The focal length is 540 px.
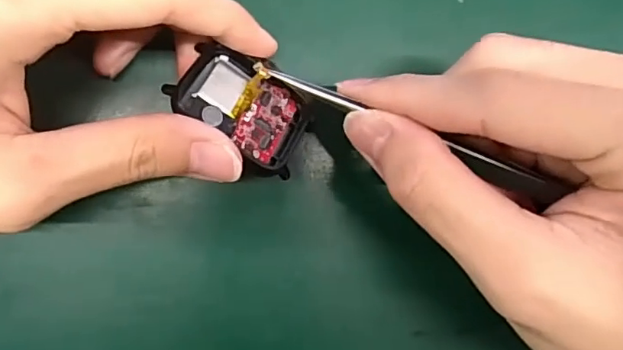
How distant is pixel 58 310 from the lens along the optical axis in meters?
0.190

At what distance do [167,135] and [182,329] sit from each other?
8.1 centimetres

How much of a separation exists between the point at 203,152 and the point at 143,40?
0.181ft

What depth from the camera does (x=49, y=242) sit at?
0.597 ft

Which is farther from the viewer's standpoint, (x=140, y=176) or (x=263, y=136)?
(x=263, y=136)

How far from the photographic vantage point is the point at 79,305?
0.191 meters

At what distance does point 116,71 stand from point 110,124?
0.132 feet

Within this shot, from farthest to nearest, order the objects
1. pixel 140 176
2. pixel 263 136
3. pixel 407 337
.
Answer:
1. pixel 407 337
2. pixel 263 136
3. pixel 140 176

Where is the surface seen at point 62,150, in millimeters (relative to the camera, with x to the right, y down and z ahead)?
(-69, -7, 139)

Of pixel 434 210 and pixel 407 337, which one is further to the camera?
pixel 407 337

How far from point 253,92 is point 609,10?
14.9cm

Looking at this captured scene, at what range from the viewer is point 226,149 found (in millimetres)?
157

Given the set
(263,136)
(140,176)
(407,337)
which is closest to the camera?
(140,176)

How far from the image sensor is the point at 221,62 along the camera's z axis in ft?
0.586

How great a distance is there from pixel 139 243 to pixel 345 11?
0.117 metres

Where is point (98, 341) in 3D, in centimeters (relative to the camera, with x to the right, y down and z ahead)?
(-7.8, 5.9, 19.4)

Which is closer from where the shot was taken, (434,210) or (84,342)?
(434,210)

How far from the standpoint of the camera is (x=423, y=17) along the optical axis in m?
0.207

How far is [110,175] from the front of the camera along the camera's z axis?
0.484ft

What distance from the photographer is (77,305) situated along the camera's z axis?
0.191 m

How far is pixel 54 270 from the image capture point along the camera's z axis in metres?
0.186

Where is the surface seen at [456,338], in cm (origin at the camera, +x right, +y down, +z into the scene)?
(5.0, 5.7, 21.2)

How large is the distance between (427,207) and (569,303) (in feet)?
0.135
